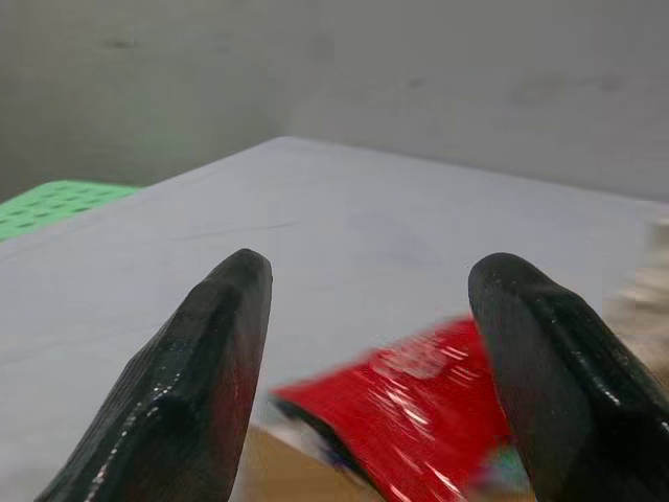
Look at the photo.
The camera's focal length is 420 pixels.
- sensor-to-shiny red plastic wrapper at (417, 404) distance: 18.7 centimetres.
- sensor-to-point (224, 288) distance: 7.6 centimetres.
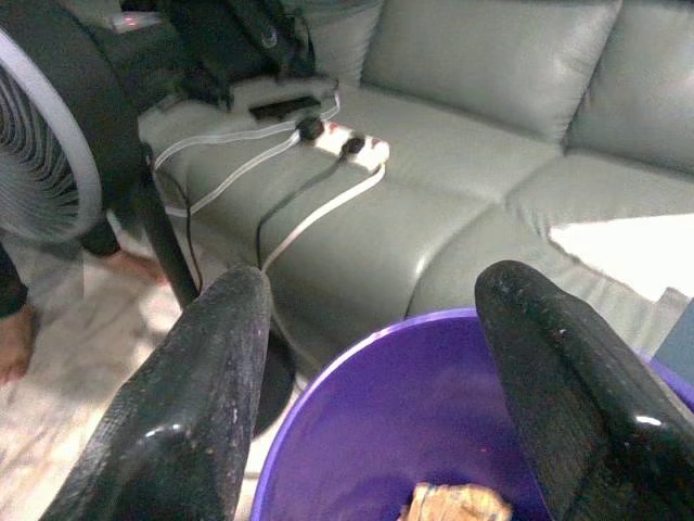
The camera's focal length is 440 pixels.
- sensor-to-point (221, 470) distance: 6.6 centimetres.
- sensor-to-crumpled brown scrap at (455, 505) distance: 41.9 centimetres.
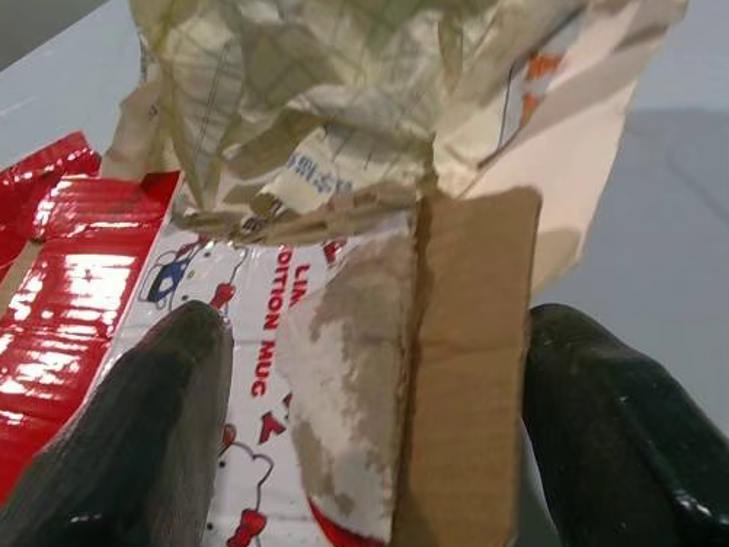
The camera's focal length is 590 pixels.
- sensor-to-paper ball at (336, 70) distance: 16.7 centimetres.
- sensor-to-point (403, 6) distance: 16.0 centimetres.
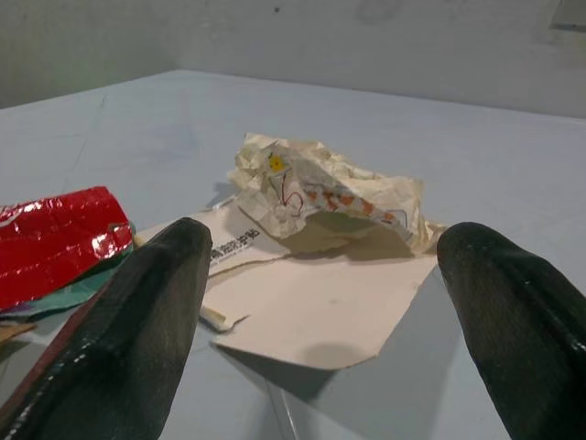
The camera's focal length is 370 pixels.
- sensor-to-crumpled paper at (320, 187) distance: 20.1 centimetres.
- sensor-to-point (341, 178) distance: 20.6 centimetres.
